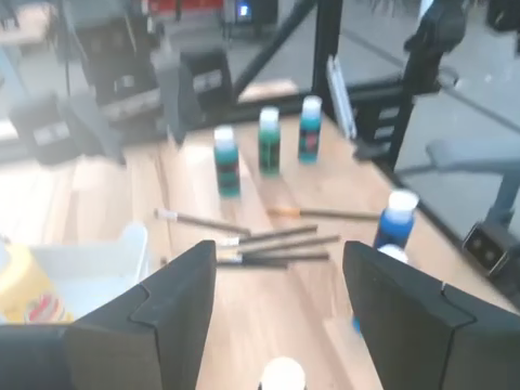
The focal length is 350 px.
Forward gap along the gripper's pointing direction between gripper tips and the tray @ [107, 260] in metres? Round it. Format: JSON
{"answer_m": 0.24}
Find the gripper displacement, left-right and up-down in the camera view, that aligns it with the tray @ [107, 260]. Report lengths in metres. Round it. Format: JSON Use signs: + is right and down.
{"right_m": -0.17, "down_m": 0.14}
